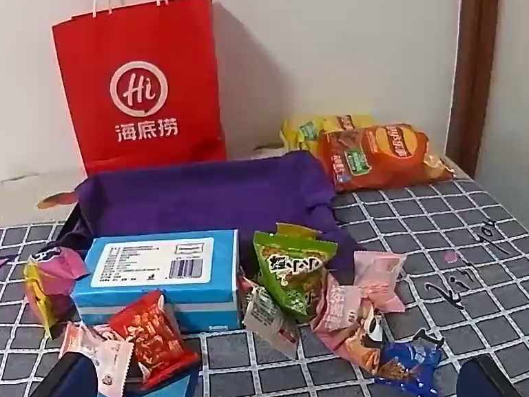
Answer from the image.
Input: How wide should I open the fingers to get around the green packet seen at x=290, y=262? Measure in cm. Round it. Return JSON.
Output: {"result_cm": 6}
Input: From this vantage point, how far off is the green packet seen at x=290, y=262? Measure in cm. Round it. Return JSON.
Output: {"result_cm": 36}
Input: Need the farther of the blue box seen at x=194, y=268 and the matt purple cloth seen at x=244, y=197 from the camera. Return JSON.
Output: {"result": "matt purple cloth"}
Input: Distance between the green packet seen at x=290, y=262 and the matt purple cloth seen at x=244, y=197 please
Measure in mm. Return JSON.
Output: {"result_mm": 243}
